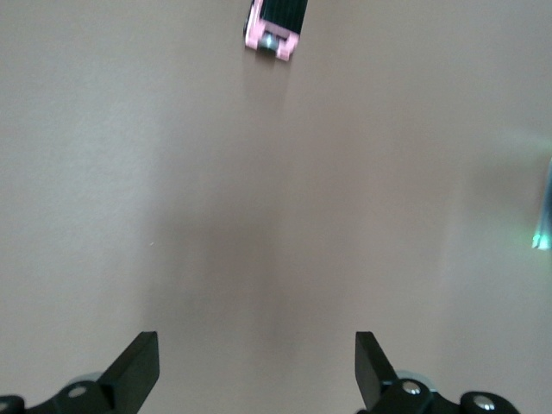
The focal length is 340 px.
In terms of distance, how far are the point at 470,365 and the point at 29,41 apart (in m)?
0.651

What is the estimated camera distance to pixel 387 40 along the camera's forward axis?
0.410 m

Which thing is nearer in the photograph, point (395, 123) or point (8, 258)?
point (8, 258)

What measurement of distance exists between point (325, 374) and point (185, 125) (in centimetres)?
33.1

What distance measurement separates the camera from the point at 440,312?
45.8 centimetres

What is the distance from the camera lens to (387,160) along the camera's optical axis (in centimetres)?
41.8

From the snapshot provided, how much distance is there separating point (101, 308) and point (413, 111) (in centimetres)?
42.4

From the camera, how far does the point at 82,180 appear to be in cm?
31.1

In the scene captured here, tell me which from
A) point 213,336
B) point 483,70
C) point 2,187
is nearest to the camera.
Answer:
point 2,187

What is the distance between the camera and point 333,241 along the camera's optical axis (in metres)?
0.399

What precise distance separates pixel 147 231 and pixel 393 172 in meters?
0.299

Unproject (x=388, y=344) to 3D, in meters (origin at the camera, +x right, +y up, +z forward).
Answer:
(0.143, -0.174, 0.433)

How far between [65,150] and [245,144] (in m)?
0.170

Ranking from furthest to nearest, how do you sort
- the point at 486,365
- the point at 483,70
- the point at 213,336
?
the point at 486,365
the point at 483,70
the point at 213,336

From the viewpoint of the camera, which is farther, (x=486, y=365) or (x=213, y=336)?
(x=486, y=365)

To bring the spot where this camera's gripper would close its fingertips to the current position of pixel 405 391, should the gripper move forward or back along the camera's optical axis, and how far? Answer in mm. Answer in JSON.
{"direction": "back", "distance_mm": 63}

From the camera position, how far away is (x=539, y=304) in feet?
1.715

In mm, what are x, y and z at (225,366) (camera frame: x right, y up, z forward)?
(-58, -171, 364)

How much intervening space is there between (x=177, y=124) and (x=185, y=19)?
10.6cm

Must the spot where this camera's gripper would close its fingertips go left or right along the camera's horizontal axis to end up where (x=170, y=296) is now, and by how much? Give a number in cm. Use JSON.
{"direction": "left", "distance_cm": 10.1}

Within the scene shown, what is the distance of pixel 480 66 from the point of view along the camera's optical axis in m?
0.459

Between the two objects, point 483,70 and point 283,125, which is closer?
point 283,125

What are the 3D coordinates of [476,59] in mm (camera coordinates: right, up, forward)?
(272, 209, 456)

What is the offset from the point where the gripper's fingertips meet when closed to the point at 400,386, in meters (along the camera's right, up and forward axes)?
(0.049, 0.007, -0.060)

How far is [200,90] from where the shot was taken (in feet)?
1.119

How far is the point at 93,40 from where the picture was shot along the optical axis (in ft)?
1.011

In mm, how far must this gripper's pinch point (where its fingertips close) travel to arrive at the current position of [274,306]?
220
